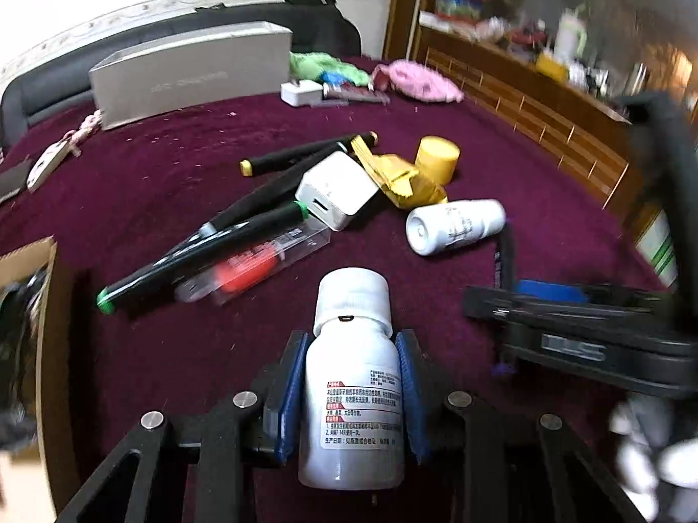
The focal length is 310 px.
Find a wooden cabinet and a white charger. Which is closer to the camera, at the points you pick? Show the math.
Wooden cabinet: pixel (527, 85), depth ≈ 74.7 cm
White charger: pixel (338, 190), depth ≈ 21.1 cm
Depths: 21.1 < 74.7
Answer: white charger
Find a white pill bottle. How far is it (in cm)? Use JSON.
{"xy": [353, 391], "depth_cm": 8.3}
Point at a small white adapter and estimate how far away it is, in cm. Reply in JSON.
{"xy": [302, 93], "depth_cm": 36.1}
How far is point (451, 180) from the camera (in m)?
0.29
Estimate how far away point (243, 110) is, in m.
0.35
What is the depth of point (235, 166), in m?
0.27
